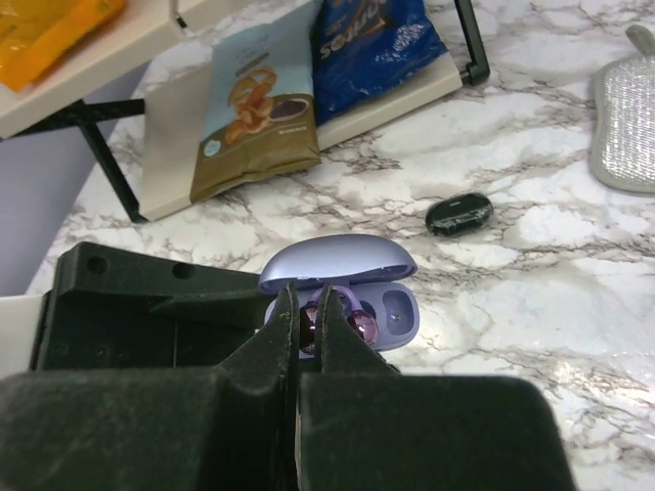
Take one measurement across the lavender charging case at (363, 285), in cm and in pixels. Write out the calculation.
Actual size ≈ 6.0 cm
Edges: (289, 247), (419, 314)
Apparent size = √((419 − 289)² + (314 − 247)²) = 146 px
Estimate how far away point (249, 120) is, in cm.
51.7
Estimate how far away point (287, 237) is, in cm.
49.5
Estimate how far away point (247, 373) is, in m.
0.08
